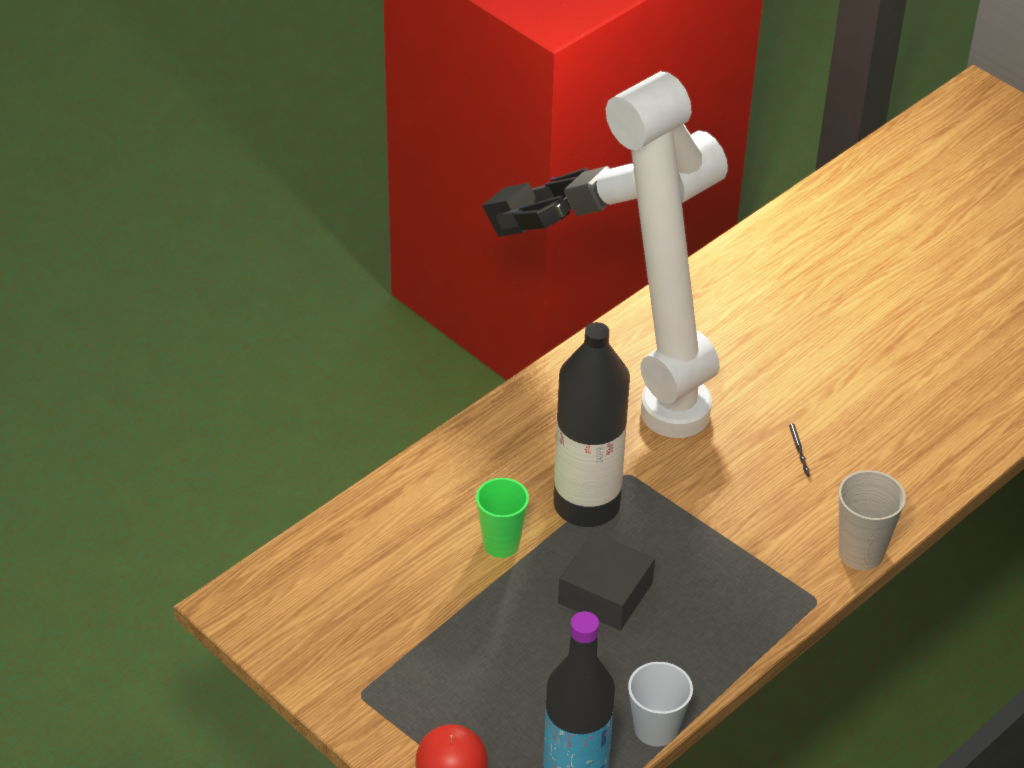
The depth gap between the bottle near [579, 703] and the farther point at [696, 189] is forty-three centimetres.
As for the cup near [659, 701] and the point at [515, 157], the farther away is the point at [515, 157].
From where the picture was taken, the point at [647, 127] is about two hundred seventy-nine centimetres away.
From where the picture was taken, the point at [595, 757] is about two hundred sixty centimetres away.
